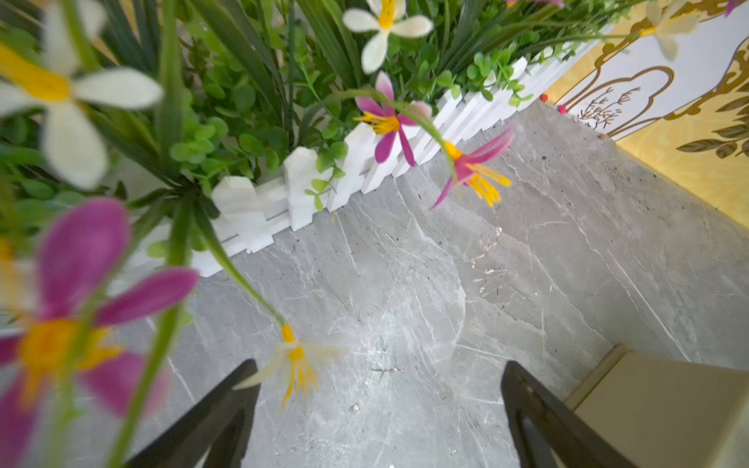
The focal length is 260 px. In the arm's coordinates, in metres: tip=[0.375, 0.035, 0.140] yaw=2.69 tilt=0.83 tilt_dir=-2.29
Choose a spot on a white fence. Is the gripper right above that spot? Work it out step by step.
White fence: pixel (271, 207)
Spot straight below the gripper: (332, 345)
Offset right in the picture: about -0.051 m
Offset up in the picture: about 0.085 m
Picture right, in the arm's axes = (cos(yaw), sin(yaw)) = (cos(2.69), sin(2.69)) = (-0.900, 0.436)
Picture up, in the arm's axes = (-sin(yaw), cos(yaw)) = (-0.436, -0.900)
Move = offset right * picture right + offset up * picture up = -0.051 * (-0.900, 0.436) + 0.085 * (-0.436, -0.900) = (0.009, -0.099) m
New position = tip + move = (0.375, 0.035) + (0.009, -0.099) = (0.384, -0.064) m
Distance to move = sqrt(0.009^2 + (-0.099)^2) = 0.099 m
Lined up (within 0.02 m)? 0.099 >= 0.02, so no
